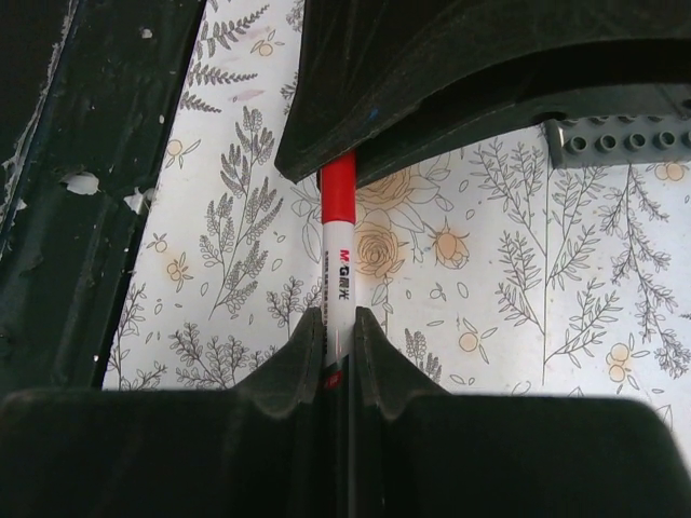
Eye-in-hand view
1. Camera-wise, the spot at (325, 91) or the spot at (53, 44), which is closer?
The spot at (325, 91)
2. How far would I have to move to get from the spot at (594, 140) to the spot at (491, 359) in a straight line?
12.6 cm
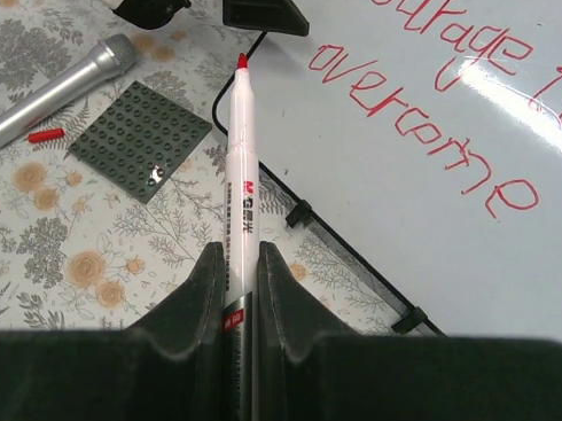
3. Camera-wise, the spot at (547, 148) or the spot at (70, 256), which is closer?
The spot at (547, 148)
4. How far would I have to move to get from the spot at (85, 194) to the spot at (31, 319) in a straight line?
14.9 cm
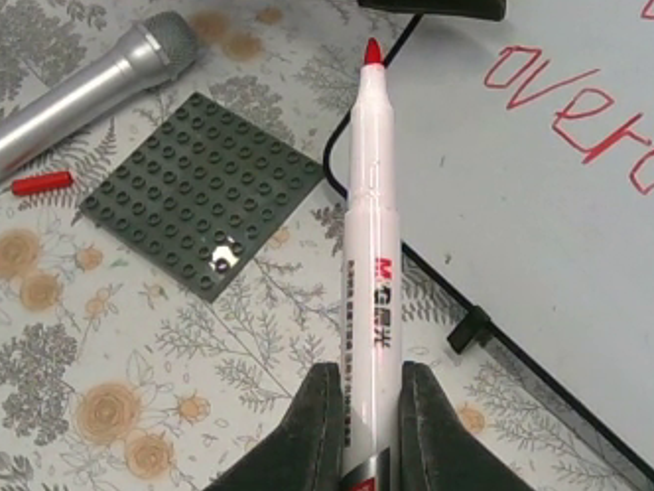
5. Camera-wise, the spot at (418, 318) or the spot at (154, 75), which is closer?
The spot at (418, 318)
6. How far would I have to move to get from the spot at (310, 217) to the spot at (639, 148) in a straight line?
22.8 cm
